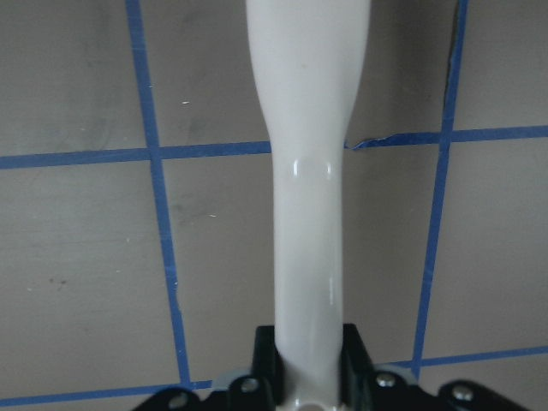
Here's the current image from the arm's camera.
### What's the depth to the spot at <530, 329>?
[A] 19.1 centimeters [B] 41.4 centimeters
[B] 41.4 centimeters

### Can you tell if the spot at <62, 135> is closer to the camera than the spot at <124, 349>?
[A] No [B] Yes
[B] Yes

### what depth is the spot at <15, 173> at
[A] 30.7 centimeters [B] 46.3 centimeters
[A] 30.7 centimeters

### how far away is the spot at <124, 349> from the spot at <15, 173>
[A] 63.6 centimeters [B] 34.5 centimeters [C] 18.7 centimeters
[C] 18.7 centimeters

